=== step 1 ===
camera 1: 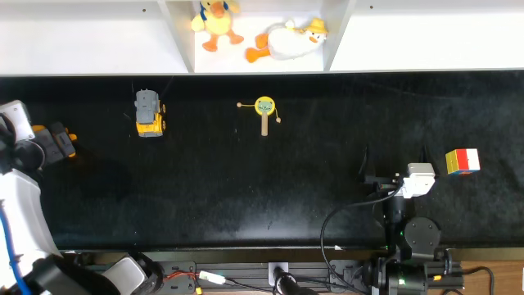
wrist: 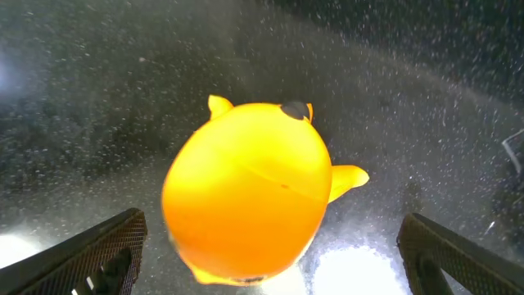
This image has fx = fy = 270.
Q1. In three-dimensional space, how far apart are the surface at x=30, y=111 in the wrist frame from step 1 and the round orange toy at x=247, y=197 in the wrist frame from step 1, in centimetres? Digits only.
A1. 27.3

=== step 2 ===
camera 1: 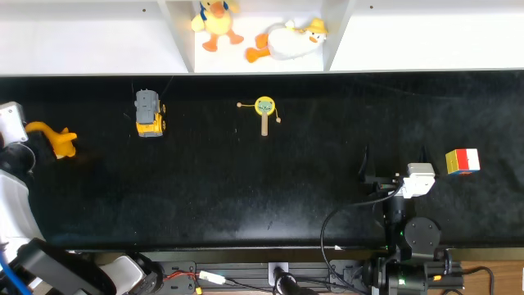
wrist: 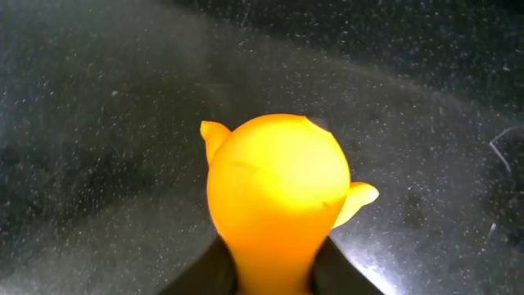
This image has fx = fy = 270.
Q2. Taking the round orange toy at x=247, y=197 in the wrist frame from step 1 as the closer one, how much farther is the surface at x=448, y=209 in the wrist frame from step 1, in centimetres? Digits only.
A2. 11.1

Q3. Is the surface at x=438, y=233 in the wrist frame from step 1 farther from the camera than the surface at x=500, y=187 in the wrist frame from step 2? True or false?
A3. False.

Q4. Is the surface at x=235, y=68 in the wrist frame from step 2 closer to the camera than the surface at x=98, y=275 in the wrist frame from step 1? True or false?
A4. False.

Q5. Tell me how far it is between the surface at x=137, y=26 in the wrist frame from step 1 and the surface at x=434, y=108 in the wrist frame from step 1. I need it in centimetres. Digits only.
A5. 25.8

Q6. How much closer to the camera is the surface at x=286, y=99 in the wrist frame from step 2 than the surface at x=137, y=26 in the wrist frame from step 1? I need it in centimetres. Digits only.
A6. 3.2

